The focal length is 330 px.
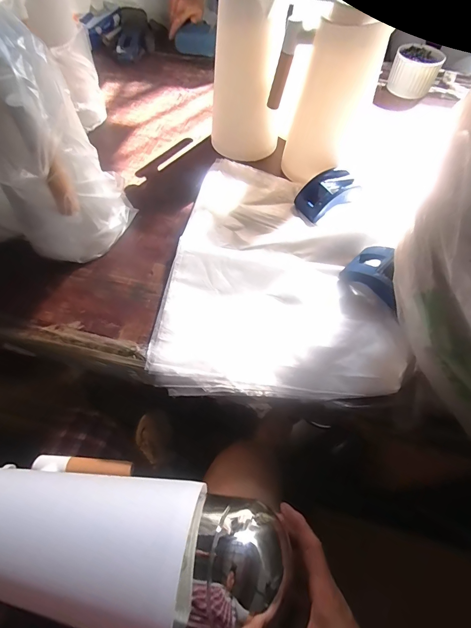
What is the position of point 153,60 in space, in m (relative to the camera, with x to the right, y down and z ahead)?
(-0.210, -0.647, 0.851)

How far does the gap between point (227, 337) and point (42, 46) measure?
368 millimetres

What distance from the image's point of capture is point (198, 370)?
39.8cm

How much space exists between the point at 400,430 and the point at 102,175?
1.647 ft

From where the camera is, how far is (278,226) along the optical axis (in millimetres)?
543

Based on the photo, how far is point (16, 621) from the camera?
1.062 ft

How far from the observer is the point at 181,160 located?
2.123 feet

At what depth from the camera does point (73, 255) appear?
18.37 inches

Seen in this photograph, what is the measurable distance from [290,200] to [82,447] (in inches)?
19.75

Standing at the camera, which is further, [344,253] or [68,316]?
[344,253]

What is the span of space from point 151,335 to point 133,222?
223mm

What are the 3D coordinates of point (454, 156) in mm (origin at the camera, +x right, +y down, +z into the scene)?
(187, -134, 283)

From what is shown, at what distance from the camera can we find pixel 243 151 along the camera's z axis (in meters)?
0.654

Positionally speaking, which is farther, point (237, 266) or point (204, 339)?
point (237, 266)

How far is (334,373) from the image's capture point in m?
0.406

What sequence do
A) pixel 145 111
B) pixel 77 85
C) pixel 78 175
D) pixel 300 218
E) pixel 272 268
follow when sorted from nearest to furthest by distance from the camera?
1. pixel 78 175
2. pixel 272 268
3. pixel 300 218
4. pixel 77 85
5. pixel 145 111

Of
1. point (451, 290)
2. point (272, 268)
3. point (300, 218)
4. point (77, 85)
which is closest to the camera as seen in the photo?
point (451, 290)

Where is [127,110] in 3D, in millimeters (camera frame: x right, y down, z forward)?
(-236, -446, 729)

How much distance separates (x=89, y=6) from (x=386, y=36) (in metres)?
0.829

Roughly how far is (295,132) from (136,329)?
42.9 cm

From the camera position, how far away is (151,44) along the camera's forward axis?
883 mm

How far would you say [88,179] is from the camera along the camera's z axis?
0.432 meters

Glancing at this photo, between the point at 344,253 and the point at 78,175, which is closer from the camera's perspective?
the point at 78,175
